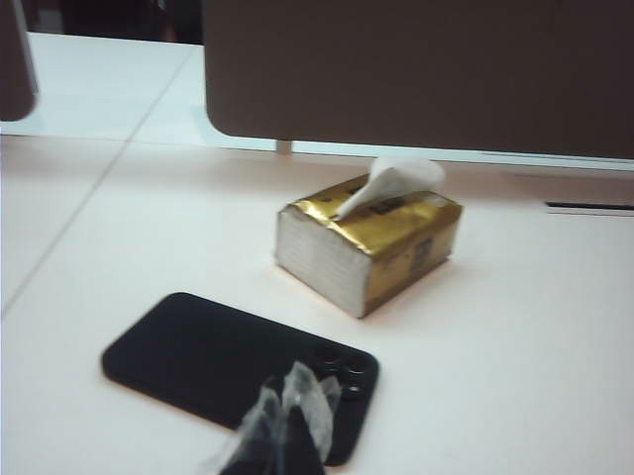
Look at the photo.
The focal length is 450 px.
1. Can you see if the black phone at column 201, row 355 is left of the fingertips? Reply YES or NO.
YES
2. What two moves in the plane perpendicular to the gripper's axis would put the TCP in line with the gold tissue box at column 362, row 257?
right by 33 millimeters and down by 85 millimeters
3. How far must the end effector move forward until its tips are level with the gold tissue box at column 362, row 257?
204 millimeters
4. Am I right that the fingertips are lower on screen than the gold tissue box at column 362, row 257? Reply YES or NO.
YES
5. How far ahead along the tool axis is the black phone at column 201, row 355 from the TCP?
144 millimeters
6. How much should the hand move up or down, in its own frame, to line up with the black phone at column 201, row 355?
down by 119 millimeters
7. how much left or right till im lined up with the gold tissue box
right by 33 millimeters
